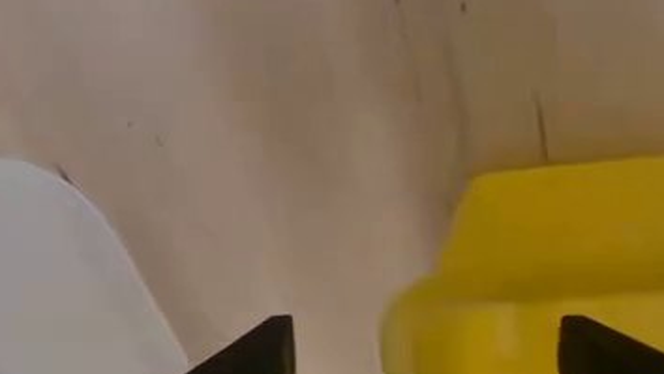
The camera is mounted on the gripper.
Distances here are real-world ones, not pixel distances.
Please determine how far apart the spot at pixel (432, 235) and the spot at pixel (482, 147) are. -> 2.3 centimetres.
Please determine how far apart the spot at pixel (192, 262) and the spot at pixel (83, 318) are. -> 3.5 centimetres.
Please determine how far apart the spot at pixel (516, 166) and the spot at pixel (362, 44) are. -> 3.9 centimetres.
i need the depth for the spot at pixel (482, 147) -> 12.2 centimetres.
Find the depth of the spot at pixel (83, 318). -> 15.4 centimetres.
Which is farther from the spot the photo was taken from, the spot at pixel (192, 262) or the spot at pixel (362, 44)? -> The spot at pixel (192, 262).
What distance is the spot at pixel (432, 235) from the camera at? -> 13.2 centimetres.
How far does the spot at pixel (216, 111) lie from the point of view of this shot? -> 12.6 centimetres.
